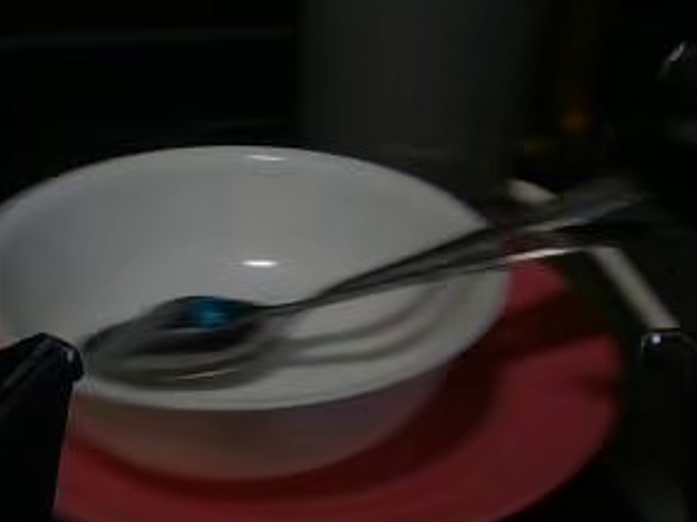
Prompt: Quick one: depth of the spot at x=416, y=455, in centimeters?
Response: 29.1 centimeters

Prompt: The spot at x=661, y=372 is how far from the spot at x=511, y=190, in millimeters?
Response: 390 millimeters

